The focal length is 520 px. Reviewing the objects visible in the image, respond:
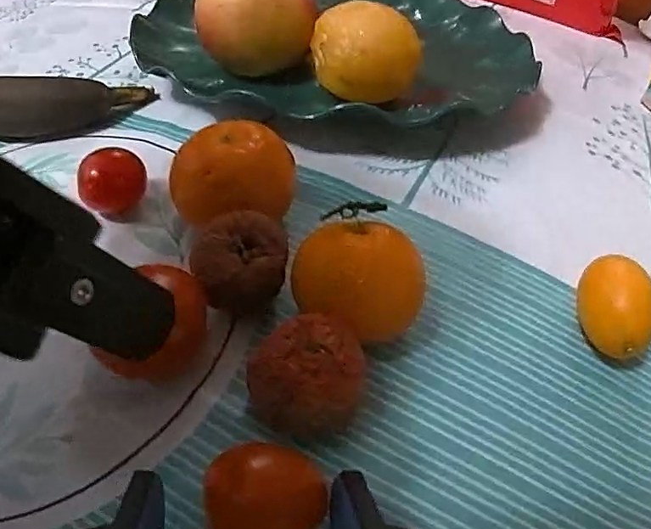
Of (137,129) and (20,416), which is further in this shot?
(137,129)

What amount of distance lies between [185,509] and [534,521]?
97 mm

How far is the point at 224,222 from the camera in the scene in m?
0.155

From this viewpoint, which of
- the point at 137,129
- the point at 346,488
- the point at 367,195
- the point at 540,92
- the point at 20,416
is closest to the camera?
the point at 346,488

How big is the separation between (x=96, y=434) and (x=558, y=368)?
0.148 metres

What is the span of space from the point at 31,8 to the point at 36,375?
0.433 metres

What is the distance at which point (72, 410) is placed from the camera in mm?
137

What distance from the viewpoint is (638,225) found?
0.715 ft

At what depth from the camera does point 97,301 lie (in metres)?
0.099

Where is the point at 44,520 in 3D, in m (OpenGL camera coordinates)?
(-0.075, -0.068, -0.112)

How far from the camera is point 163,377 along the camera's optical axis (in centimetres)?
14.0

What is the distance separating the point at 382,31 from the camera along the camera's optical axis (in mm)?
223

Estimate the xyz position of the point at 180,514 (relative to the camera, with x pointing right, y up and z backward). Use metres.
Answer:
(-0.037, -0.064, -0.119)

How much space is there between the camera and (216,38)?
0.788ft

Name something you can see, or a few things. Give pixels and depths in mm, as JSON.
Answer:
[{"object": "dark green plate", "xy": [483, 63], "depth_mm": 298}, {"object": "small tomato", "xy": [266, 500], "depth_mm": 104}]

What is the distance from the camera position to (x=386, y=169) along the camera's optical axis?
224mm

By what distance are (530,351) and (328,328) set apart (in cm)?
7.7
